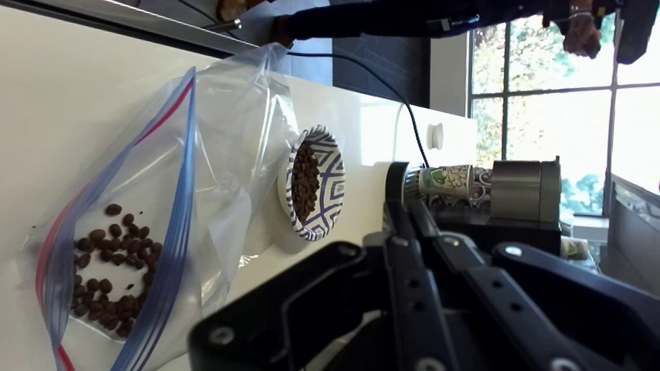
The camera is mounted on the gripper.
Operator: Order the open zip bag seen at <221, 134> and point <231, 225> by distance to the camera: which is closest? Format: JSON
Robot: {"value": "point <231, 225>"}
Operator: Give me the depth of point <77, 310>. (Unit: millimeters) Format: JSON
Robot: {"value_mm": 262}
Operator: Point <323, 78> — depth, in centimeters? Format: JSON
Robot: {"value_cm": 220.4}
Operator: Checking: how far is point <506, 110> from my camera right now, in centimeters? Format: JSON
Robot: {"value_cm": 385.1}
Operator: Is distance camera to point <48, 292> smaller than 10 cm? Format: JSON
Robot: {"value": false}
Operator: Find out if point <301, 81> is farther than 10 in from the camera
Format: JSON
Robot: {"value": true}
